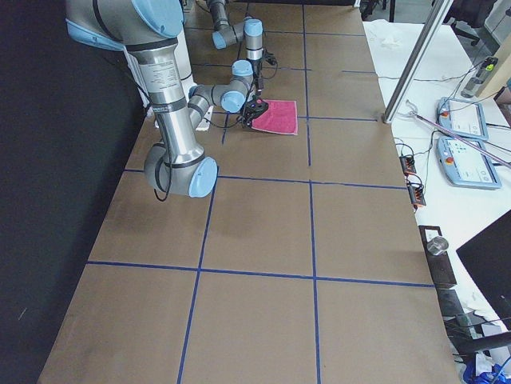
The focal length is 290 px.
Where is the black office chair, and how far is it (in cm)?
(469, 15), 299.1 cm
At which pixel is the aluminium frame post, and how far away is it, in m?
(440, 13), 1.015 m
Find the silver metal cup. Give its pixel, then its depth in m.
(438, 245), 1.087 m
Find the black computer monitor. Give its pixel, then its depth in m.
(488, 254), 0.879 m
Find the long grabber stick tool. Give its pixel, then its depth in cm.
(415, 112), 162.1 cm
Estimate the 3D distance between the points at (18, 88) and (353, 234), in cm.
112.1
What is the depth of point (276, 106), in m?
1.506
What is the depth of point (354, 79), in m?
1.634
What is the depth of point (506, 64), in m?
1.544
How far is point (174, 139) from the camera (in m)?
0.759
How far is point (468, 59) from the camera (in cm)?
194.4
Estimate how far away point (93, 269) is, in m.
1.022
